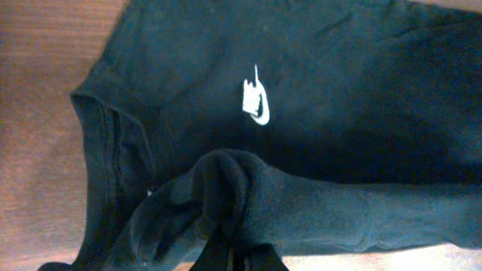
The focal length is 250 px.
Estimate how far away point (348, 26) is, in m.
0.241
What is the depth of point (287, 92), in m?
0.220
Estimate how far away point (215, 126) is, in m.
0.204
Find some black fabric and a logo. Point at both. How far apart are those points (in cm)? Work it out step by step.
Black fabric: at (349, 179), depth ~ 22.1 cm
Logo: at (254, 92), depth ~ 21.2 cm
Gap across the image ~ 11.5 cm
Depth gap = 22.1 - 21.2 = 0.9 cm
Straight-line distance = sqrt(gap across the image**2 + depth gap**2) = sqrt(11.5**2 + 0.9**2) = 11.5 cm
